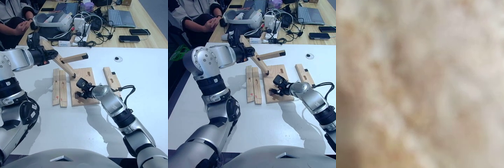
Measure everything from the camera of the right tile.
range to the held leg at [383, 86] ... 6 cm
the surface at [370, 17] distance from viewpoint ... 6 cm
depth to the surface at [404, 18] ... 6 cm
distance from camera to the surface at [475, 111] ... 7 cm
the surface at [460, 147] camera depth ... 6 cm
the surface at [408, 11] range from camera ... 6 cm
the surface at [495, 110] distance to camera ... 7 cm
